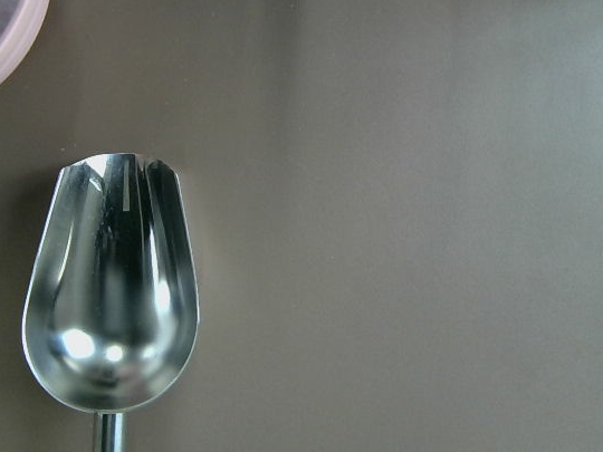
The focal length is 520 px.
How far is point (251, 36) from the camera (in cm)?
32.7
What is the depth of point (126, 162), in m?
0.32
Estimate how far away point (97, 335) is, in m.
0.30
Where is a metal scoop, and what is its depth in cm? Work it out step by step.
Position in the image: (109, 317)
Endpoints: (88, 410), (149, 159)
Size in pixels = √((149 - 88)² + (410 - 159)²) = 258 px
True size ≈ 14.5 cm
Depth = focal length · true size / size in pixels = 520 · 14.5 / 258 = 29.2 cm
